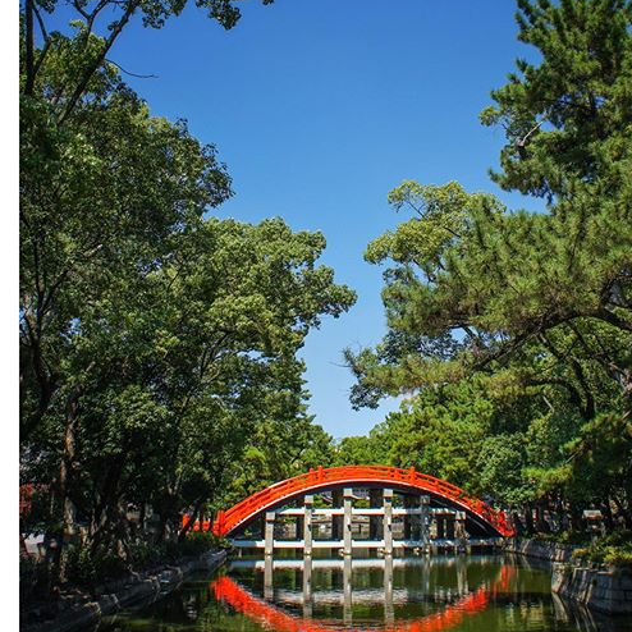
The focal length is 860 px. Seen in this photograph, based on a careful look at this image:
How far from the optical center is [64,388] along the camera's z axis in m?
16.9

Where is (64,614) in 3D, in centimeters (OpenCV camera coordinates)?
(-423, 503, 1471)

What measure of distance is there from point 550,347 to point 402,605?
23.7 feet

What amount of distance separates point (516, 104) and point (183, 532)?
21306 mm

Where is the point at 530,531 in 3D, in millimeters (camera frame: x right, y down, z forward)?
(9146, 9203, 36572)

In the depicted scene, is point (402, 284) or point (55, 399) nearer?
point (402, 284)

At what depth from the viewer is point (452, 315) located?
12515 millimetres

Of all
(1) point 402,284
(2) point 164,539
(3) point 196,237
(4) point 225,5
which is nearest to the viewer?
(4) point 225,5

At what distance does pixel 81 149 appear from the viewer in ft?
29.4

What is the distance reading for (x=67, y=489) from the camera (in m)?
16.9

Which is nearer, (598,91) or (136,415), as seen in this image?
(598,91)

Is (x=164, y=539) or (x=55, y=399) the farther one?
(x=164, y=539)

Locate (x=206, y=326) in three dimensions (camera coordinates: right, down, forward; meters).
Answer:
(-2.52, 0.25, 20.01)

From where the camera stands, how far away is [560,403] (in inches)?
1019

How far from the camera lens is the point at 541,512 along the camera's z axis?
3618cm

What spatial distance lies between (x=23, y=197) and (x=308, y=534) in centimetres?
2737

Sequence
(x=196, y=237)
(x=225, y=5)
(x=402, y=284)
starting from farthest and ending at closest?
(x=196, y=237) → (x=402, y=284) → (x=225, y=5)

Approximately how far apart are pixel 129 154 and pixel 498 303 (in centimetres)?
593

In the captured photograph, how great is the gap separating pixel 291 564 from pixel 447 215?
50.3 feet

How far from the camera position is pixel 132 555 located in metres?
23.0

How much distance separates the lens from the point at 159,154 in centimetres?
1351

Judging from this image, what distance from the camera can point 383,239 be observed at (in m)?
36.0

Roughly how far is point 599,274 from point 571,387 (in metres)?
11.4
